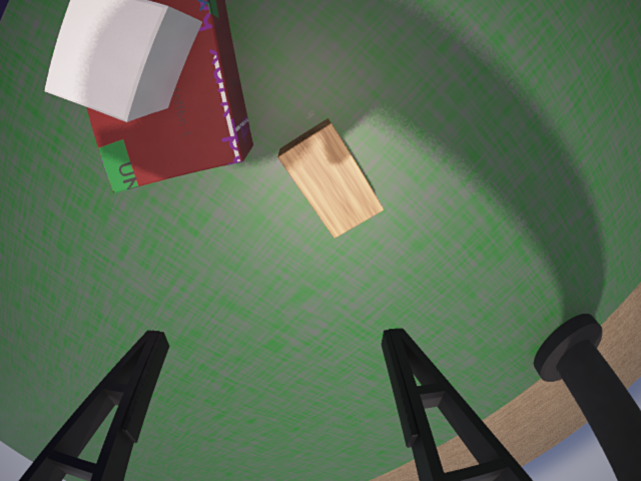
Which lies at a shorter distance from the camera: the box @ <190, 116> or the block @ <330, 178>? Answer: box
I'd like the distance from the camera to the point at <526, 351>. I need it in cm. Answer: 28.2
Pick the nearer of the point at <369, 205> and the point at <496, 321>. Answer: point at <369, 205>
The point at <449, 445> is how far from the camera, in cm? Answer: 218.3
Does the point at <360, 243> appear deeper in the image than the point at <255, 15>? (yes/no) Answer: yes
